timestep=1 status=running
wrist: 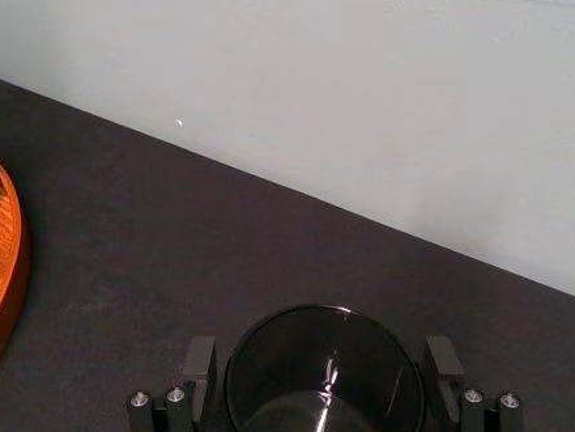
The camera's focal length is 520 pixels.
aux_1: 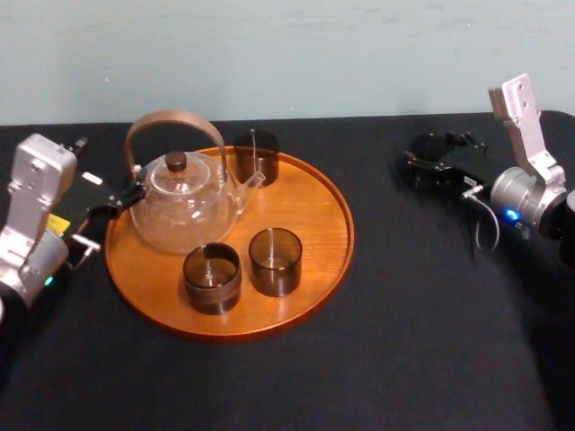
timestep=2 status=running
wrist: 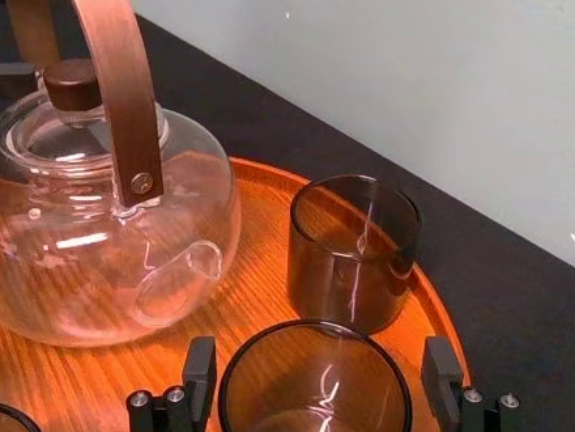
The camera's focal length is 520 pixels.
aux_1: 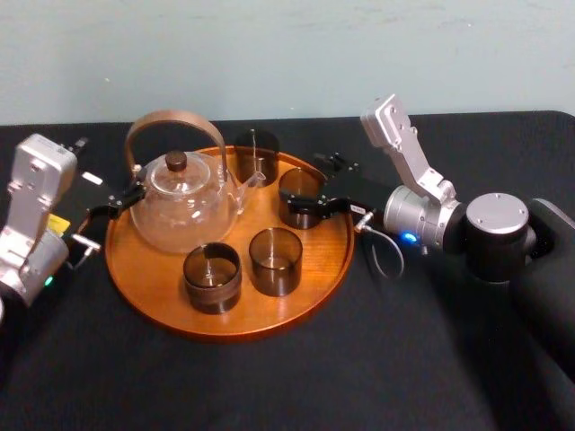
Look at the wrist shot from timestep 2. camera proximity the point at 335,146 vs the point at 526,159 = The point at 526,159
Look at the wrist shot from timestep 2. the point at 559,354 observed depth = 27.5 centimetres
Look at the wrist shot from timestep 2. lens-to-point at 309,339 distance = 20.3 centimetres
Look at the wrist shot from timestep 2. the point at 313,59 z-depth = 46.9 centimetres
